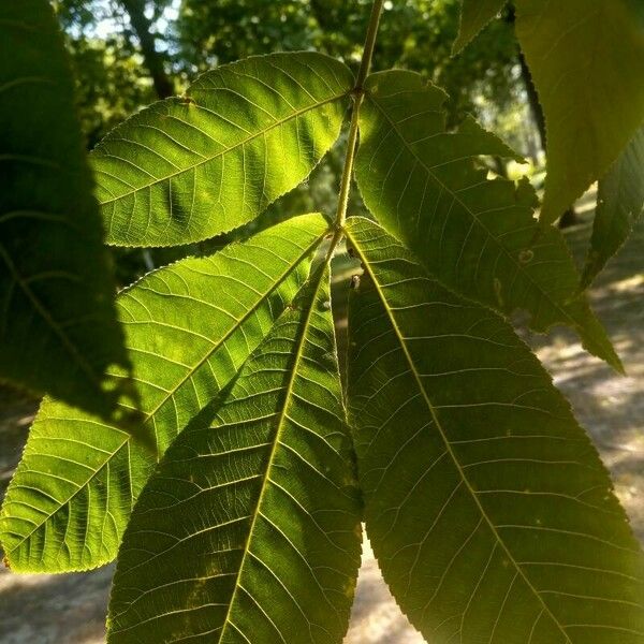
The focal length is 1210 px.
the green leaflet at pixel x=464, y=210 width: 4.4 cm
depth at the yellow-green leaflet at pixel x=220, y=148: 39.5 cm
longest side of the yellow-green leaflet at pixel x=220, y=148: 9.2 cm
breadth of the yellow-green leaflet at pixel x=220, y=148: 4.6 cm
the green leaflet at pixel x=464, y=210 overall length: 11.7 cm
